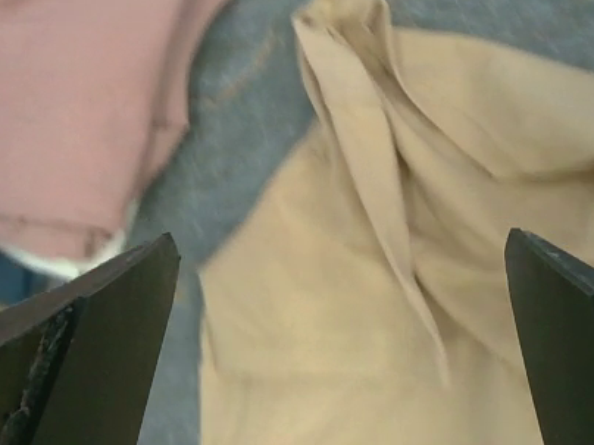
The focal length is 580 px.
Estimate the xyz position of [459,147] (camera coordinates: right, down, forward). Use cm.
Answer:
(12.0, -5.5, 41.3)

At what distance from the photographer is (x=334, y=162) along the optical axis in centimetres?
42.9

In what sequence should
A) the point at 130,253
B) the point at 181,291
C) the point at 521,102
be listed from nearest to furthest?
the point at 130,253 → the point at 521,102 → the point at 181,291

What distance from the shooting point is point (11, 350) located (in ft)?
0.27

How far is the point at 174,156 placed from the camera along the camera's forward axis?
0.46 m

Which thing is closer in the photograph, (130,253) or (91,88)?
(130,253)

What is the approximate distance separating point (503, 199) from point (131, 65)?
0.28m

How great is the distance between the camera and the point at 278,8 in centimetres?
46.9

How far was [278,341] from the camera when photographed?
41.1cm

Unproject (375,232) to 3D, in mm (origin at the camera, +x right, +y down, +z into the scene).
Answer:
(57, 7, 413)

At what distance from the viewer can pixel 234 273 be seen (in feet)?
1.40

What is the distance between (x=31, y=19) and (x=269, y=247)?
0.798ft

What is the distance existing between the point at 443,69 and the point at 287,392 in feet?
0.85

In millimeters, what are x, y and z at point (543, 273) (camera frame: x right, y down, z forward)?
(52, 11, 119)

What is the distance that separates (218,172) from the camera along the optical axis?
44.8cm

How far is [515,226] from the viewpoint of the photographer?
0.40 meters

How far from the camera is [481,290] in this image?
15.39 inches

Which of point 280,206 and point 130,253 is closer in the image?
point 130,253

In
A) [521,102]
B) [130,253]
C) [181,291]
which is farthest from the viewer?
[181,291]

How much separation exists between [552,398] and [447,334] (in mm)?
280

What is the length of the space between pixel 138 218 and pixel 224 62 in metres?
0.14

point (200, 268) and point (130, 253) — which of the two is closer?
point (130, 253)
